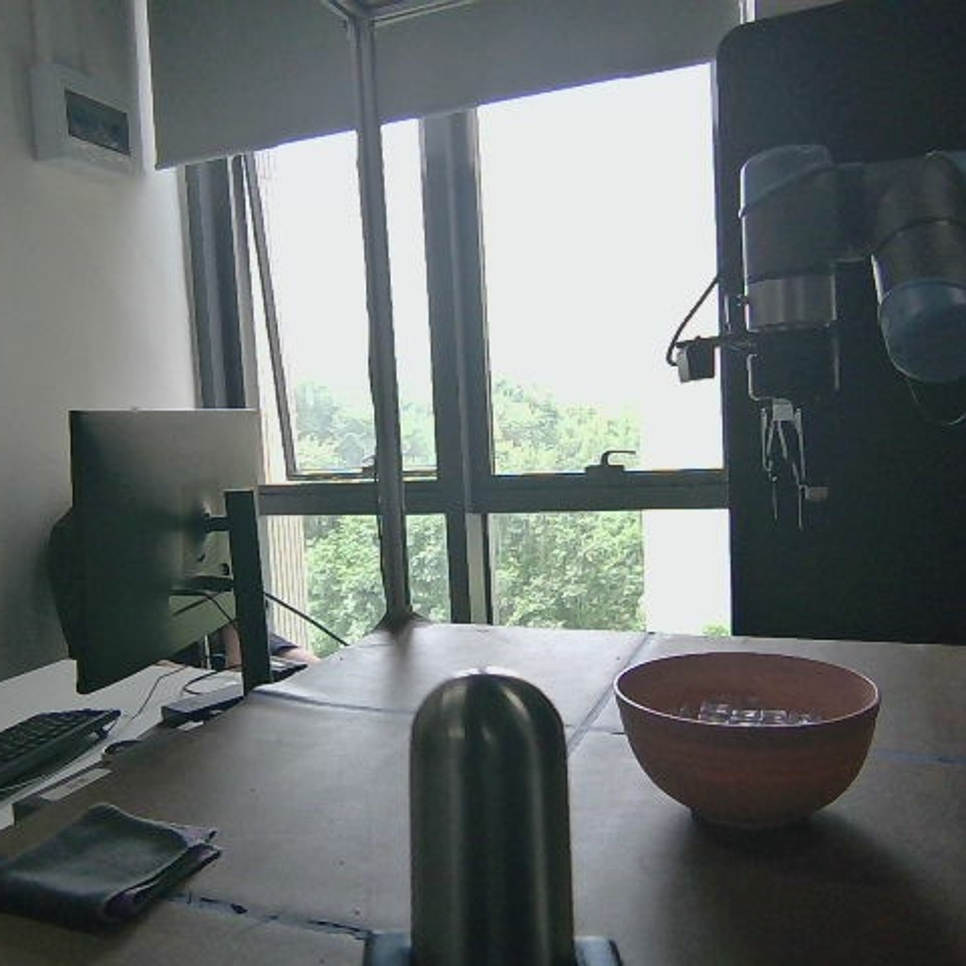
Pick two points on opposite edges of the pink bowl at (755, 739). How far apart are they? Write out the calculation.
Real span ≈ 16.8 cm
Edge pixels: (630, 740), (870, 740)
Span in the image = 870 - 630 = 240 px
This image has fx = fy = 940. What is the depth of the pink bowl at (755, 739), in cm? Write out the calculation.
Depth = focal length · real span / span in the image = 940 · 16.8 / 240 = 65.8 cm
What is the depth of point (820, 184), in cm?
77.4
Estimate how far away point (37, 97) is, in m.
2.53
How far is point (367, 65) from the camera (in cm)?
147.4
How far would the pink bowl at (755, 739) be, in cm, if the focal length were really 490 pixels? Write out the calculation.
Depth = focal length · real span / span in the image = 490 · 16.8 / 240 = 34.3 cm
